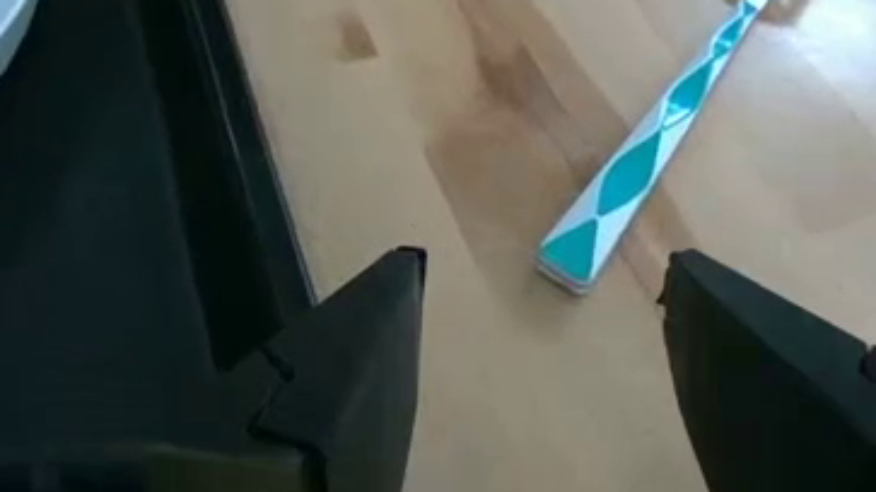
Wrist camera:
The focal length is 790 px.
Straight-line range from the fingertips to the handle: 7.8 centimetres.
